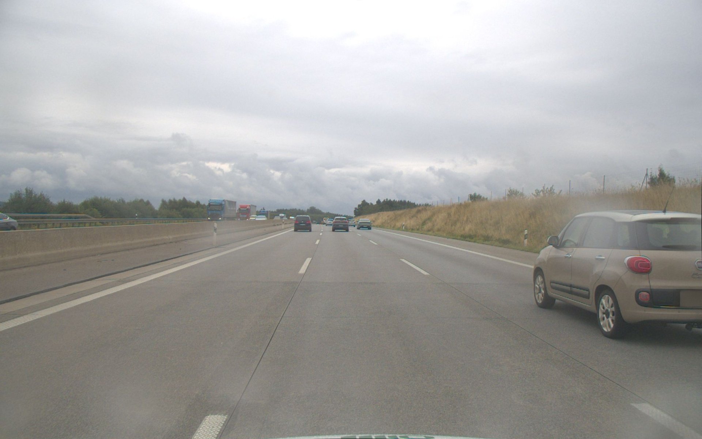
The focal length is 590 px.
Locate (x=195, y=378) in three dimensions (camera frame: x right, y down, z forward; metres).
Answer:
(-1.52, 1.46, 5.60)

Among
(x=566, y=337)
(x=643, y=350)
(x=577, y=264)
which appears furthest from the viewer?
(x=577, y=264)

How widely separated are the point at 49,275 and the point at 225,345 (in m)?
9.07

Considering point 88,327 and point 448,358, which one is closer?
point 448,358

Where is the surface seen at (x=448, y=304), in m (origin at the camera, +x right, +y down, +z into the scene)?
(1.63, 1.51, 10.50)

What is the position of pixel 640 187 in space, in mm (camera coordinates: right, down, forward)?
(16410, -1581, 34177)

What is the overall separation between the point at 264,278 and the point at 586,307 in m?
8.19

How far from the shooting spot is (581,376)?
581 cm

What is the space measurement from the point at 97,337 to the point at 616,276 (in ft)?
22.0

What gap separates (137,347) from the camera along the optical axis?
688 cm

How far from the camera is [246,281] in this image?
14.0m

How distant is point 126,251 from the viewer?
73.5 ft

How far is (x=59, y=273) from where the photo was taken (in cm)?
1459

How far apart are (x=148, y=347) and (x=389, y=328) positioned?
321 cm

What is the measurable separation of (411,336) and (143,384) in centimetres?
355

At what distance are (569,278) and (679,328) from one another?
3057mm

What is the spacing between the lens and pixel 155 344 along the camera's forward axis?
7189 mm

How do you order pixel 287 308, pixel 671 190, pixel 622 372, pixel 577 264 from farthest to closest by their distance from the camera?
pixel 671 190
pixel 287 308
pixel 577 264
pixel 622 372

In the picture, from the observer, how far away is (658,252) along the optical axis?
6.82 m

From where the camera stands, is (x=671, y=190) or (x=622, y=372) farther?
(x=671, y=190)

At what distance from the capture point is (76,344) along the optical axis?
7.05 m

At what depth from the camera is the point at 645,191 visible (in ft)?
108
